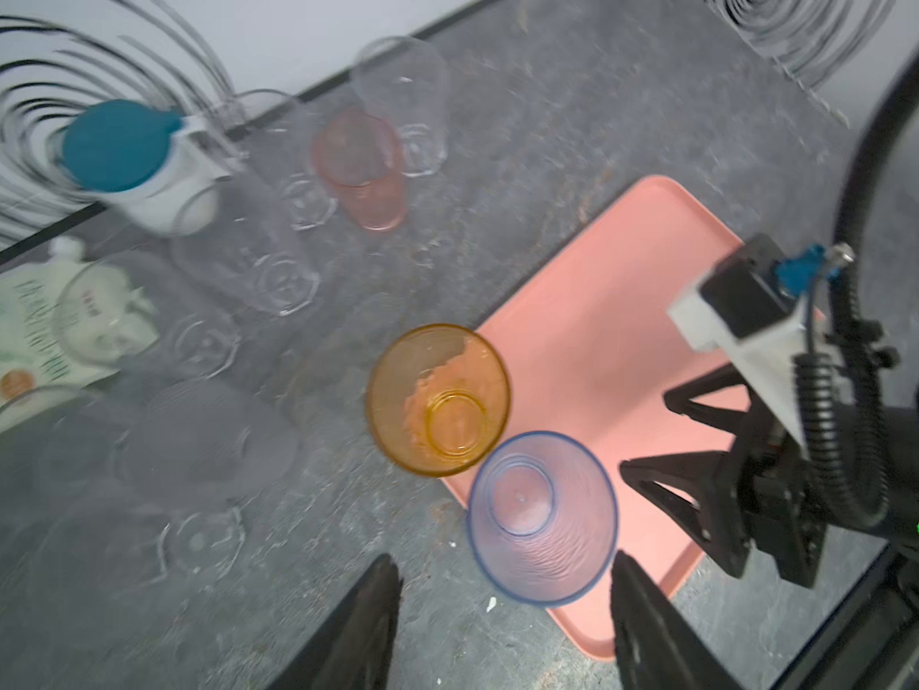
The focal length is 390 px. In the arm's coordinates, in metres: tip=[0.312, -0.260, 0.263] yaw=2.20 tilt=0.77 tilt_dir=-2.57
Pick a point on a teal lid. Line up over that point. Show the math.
Teal lid: at (132, 161)
Where the gripper would land: (490, 522)
Error right in the image ≈ -0.300 m
Error up in the image ≈ 0.261 m
Image right, in the arm's axes = (cos(yaw), sin(yaw)) = (cos(2.20), sin(2.20)) = (-0.589, 0.808)
Image up, in the arm's axes = (-sin(yaw), cos(yaw)) = (-0.808, -0.589)
Move = error right * image right + error up * image up = -0.300 * (-0.589, 0.808) + 0.261 * (-0.808, -0.589) = (-0.034, -0.396) m
New position = tip + move = (0.312, -0.260) + (-0.034, -0.396) = (0.278, -0.656) m
Distance to move = sqrt((-0.034)^2 + (-0.396)^2) = 0.397 m
Lined up already (within 0.02 m)? 0.397 >= 0.02, so no
